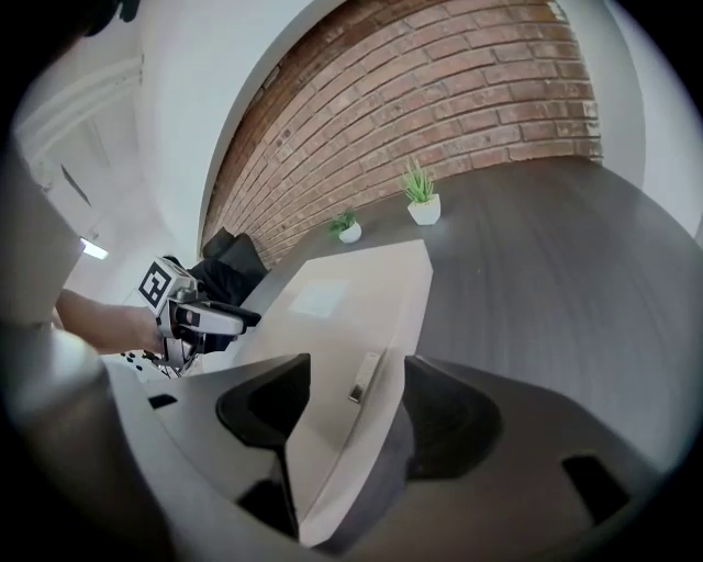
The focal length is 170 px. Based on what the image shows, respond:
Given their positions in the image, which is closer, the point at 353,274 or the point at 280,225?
the point at 353,274

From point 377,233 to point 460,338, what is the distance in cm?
32.2

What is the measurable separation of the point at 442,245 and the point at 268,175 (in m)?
0.93

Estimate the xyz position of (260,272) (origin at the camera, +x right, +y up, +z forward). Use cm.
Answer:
(-72.0, 3.2, 113.2)

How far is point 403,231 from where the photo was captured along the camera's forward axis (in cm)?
35.3

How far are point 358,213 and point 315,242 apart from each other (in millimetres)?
205

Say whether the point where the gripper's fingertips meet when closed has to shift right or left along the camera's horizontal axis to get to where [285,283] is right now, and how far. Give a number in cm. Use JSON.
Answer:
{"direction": "left", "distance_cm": 22.2}

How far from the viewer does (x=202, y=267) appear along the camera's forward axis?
2.564 ft

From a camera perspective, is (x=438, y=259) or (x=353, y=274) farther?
(x=438, y=259)

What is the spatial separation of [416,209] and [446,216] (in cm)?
6.8

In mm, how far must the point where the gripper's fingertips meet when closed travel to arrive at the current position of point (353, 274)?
122

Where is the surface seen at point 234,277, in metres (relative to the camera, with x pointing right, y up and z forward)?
(-0.793, -0.001, 0.925)

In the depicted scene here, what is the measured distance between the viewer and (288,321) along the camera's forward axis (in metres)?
0.19

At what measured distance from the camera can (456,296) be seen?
18.2cm

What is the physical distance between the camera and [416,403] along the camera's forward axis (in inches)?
2.75

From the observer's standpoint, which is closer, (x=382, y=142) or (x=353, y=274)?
(x=353, y=274)

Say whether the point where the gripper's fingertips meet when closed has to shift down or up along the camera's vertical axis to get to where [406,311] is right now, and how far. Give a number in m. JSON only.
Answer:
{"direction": "up", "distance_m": 0.022}

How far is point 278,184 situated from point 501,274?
0.98 meters

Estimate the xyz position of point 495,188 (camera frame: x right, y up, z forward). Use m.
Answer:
(0.315, 0.203, 0.286)

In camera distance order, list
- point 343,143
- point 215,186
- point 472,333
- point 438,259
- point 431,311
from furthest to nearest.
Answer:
point 215,186
point 343,143
point 438,259
point 431,311
point 472,333

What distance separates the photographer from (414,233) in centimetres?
32.6

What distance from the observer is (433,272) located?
22.7 centimetres

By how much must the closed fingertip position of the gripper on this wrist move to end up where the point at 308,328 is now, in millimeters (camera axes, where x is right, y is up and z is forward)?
(-48, -5, 70)

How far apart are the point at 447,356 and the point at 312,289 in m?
0.20

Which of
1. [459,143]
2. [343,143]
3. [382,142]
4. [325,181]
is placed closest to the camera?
[459,143]

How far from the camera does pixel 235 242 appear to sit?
1.13m

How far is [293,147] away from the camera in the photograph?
58.4cm
